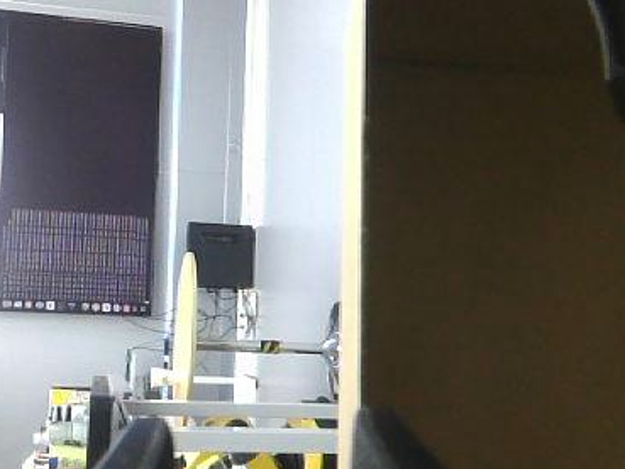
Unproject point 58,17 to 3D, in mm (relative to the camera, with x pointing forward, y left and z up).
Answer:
(4155, 1271, 1086)

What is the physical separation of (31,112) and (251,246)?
50.75 inches

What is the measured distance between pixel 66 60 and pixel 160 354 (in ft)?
5.163

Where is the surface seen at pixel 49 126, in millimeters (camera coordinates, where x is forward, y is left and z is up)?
(4146, 1317, 546)

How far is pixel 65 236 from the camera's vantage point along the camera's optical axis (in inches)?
164.52

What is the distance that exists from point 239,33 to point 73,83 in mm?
882

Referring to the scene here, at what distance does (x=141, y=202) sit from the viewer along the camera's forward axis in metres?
4.243

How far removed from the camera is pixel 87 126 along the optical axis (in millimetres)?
4191

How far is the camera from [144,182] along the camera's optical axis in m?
4.244

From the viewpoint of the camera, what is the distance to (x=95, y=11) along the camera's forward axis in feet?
13.765

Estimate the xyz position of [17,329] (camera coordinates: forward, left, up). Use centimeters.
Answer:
(415.0, 149.2, -48.1)

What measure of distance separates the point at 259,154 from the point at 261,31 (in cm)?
64.6

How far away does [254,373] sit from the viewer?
3913mm

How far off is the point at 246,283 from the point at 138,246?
0.608 metres

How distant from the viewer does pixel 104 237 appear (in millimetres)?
4218

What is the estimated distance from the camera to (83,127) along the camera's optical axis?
4187 millimetres

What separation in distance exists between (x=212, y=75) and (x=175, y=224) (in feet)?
2.584

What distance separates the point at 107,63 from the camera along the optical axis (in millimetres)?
4213
